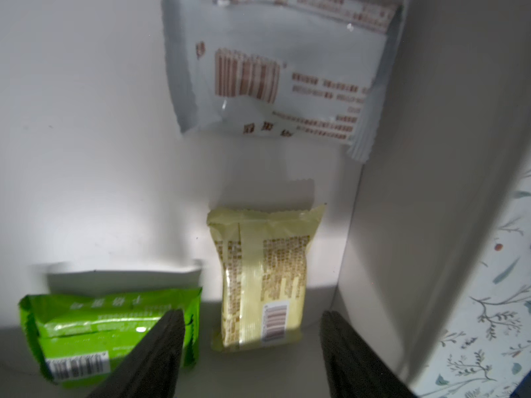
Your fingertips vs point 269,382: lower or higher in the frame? Higher.
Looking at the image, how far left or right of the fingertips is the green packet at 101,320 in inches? Left: 2.7 inches.
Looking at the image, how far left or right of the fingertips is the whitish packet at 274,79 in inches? Right: 0.2 inches.
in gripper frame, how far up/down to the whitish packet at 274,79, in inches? Up: 3.4 inches.
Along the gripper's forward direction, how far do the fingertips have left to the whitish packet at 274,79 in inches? 0.7 inches.
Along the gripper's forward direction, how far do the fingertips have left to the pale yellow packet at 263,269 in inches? 0.7 inches.
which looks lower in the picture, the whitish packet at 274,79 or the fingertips The fingertips.
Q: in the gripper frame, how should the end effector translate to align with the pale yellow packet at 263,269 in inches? Right: 0.1 inches; up: 0.5 inches.
